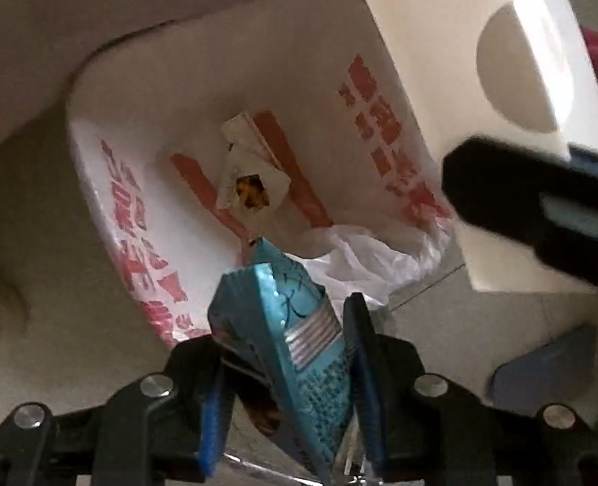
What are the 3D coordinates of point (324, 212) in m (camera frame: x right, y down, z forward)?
(0.027, -0.032, 0.447)

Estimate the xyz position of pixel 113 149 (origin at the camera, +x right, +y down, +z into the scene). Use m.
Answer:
(-0.132, -0.064, 0.278)

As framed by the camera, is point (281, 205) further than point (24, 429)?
Yes

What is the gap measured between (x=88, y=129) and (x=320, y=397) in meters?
0.23

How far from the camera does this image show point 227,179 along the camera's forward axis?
0.44m

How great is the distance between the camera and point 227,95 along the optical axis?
1.194 feet

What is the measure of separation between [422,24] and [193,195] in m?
0.38

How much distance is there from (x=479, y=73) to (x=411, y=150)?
23.6cm

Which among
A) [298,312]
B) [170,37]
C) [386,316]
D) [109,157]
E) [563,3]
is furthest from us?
[386,316]

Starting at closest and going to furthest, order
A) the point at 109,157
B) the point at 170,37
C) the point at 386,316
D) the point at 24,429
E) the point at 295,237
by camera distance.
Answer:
the point at 24,429 → the point at 170,37 → the point at 109,157 → the point at 295,237 → the point at 386,316

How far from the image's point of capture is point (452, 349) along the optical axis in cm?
56.7

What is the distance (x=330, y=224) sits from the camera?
17.16 inches

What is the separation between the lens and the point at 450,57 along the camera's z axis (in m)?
0.07

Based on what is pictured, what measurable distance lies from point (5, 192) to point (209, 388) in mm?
464

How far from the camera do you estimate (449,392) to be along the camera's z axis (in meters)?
0.08

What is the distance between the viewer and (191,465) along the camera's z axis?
6.6 centimetres

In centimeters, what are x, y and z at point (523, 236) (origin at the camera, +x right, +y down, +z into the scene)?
(3.7, 0.0, 6.4)

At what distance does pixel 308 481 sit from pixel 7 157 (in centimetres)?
48.9

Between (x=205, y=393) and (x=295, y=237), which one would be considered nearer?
(x=205, y=393)

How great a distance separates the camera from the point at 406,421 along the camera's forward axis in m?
0.07

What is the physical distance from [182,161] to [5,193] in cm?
22.1

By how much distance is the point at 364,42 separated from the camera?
0.918 feet

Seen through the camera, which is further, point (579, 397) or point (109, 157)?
point (579, 397)
